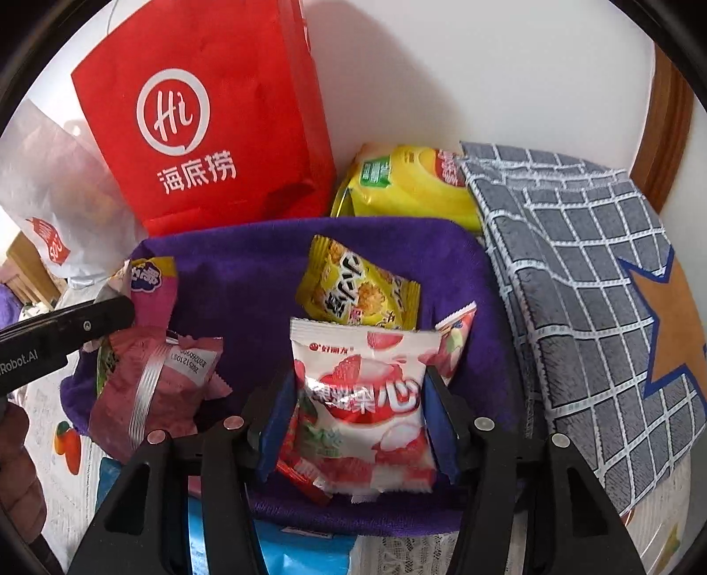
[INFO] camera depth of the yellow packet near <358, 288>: 15.1 cm
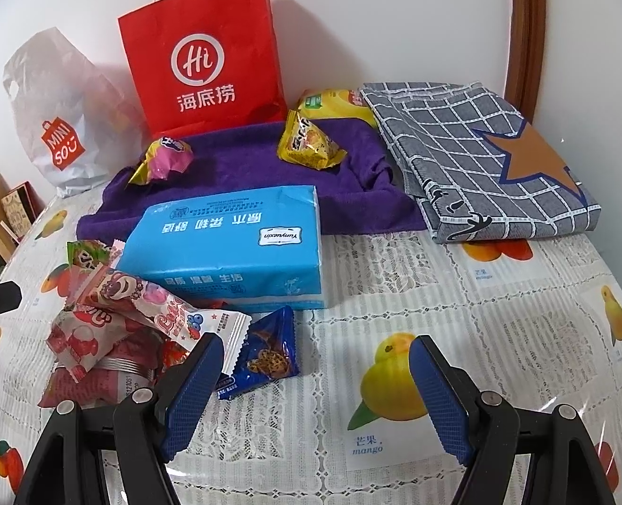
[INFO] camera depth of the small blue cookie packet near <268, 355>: 17.4 cm
